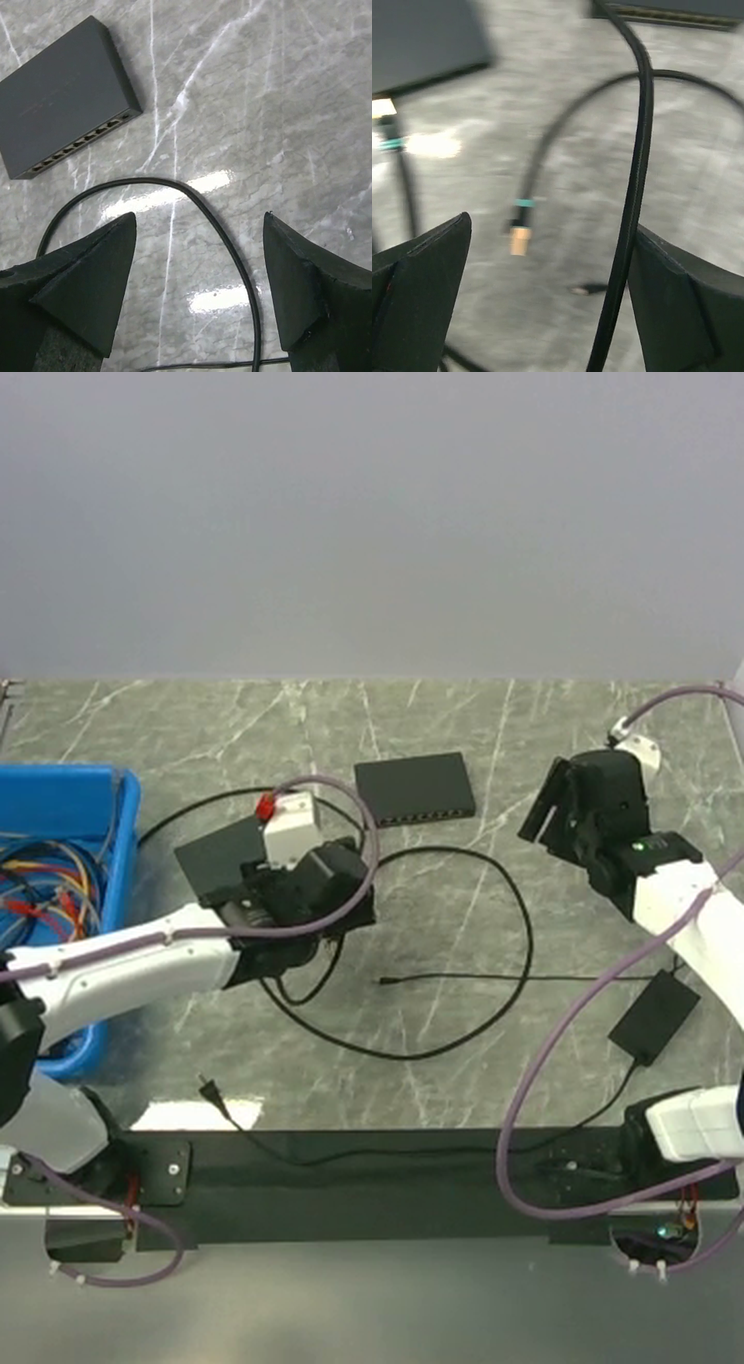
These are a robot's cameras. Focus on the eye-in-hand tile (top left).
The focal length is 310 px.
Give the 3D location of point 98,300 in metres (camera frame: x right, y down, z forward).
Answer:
(-0.029, 0.038, 0.104)

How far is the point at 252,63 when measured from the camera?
26.1cm

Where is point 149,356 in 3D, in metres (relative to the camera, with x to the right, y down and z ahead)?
(-0.035, 0.169, 0.304)

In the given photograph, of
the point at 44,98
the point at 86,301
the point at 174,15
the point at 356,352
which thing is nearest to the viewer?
the point at 356,352

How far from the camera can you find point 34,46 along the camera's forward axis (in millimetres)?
348

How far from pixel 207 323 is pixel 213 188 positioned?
0.12 m

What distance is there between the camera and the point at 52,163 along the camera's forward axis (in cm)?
33.2

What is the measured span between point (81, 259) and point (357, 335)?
7.4 centimetres

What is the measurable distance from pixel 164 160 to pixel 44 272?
0.716 ft

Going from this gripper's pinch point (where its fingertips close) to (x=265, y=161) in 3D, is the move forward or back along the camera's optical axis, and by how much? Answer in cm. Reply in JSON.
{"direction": "forward", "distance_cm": 10.9}

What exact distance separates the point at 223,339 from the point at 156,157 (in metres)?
0.18

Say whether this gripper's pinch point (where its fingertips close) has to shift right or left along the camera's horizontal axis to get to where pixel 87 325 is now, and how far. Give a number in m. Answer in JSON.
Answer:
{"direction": "left", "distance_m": 0.036}

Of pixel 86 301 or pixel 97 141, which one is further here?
pixel 97 141

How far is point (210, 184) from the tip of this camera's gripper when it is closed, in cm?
13.0

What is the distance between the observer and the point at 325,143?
241 mm

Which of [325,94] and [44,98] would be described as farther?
[44,98]

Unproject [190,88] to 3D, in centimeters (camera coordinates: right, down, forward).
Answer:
(0.4, -9.0, 28.2)

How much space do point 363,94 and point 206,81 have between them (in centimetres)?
13.3

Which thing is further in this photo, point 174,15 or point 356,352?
point 174,15

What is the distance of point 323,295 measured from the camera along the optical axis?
6.9 centimetres

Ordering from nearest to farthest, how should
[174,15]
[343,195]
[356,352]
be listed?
[356,352] < [343,195] < [174,15]

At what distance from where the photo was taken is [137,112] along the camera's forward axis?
0.964 ft

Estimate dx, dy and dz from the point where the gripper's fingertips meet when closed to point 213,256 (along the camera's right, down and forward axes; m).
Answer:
(0.019, 0.046, 0.128)

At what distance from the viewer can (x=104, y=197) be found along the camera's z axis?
0.32 m

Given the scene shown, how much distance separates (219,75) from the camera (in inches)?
10.70

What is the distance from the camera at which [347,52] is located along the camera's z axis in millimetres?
233

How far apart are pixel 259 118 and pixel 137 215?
0.15 metres
